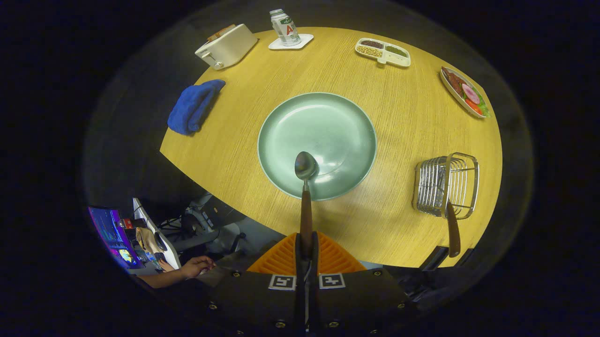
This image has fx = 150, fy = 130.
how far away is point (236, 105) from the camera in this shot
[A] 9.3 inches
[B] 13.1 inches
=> B
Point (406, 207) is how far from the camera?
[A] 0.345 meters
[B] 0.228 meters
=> B
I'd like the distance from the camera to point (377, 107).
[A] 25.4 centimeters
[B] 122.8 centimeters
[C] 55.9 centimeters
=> A
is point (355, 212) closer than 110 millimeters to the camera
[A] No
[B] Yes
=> A
